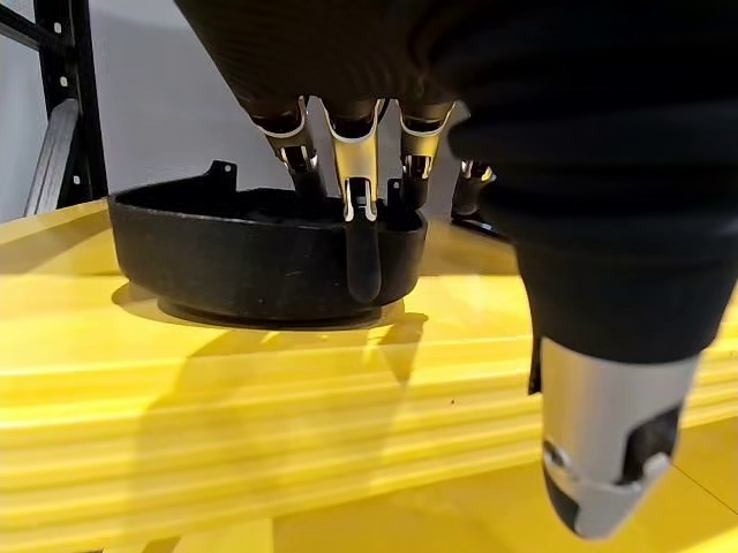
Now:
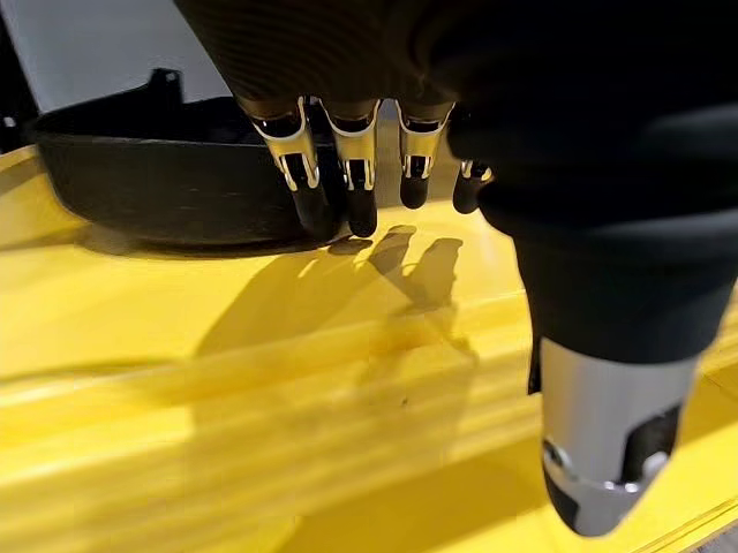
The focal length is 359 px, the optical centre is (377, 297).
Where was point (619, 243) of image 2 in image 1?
on the gripper
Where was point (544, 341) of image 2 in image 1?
on the gripper
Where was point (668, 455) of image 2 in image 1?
on the gripper
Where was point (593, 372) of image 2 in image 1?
on the gripper
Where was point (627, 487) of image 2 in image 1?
on the gripper
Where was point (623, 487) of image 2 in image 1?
on the gripper
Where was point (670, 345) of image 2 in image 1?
on the gripper
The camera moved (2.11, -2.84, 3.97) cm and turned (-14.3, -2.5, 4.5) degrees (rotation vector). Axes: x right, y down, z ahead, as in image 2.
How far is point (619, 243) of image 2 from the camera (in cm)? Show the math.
In image 1: it moves with the camera, so can't triangulate
Depth by eye ≈ 4.9 cm
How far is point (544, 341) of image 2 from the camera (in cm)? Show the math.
In image 1: it moves with the camera, so can't triangulate
Depth by eye ≈ 6.7 cm
